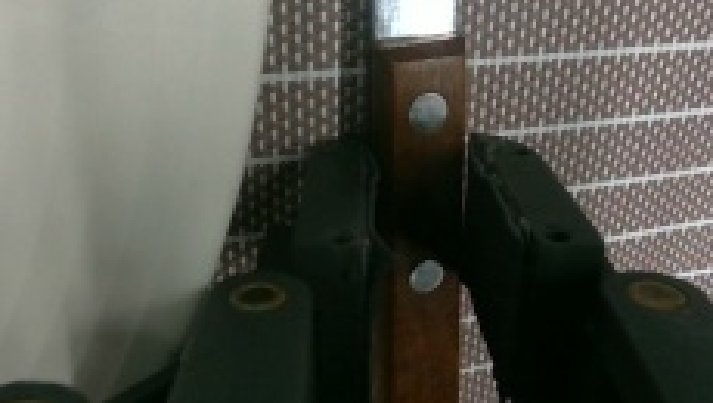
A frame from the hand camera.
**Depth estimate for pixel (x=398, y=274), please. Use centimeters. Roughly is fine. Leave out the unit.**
9

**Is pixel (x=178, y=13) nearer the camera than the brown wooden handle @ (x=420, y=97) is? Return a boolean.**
True

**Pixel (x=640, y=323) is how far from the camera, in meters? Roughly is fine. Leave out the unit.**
0.07

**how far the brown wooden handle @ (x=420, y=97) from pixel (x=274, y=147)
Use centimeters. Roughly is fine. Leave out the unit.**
3

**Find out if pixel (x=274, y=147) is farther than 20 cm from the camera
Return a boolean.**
False

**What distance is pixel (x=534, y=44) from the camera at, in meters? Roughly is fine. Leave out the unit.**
0.11

